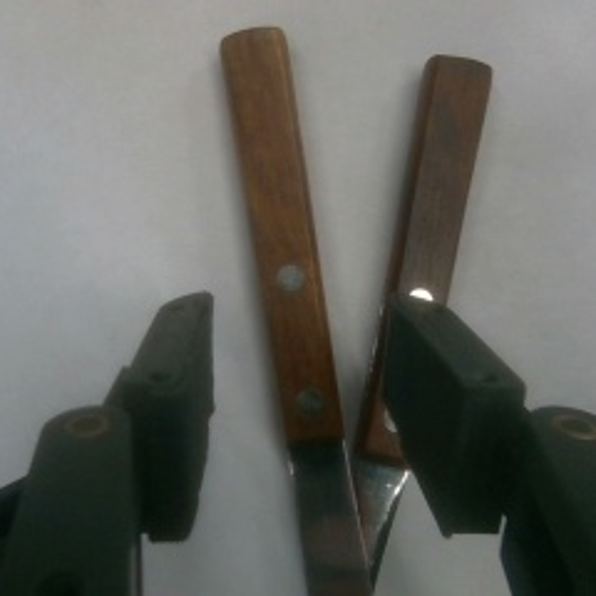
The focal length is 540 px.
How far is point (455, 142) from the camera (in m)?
0.127
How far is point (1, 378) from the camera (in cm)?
12.8
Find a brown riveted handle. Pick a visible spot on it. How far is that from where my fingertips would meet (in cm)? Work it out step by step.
Where the fingertips would meet: at (295, 329), depth ≈ 11.2 cm
Brown riveted handle: at (254, 53), depth ≈ 12.7 cm
Forward = object depth - fingertip depth = 12.7 - 11.2 = 1.5 cm
Right of the fingertips ≈ -0.8 cm
Down from the fingertips ≈ -6.4 cm
Total distance = √(forward² + right² + down²) = √(1.5² + (-0.8)² + (-6.4)²) = 6.6 cm
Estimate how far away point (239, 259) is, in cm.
13.3
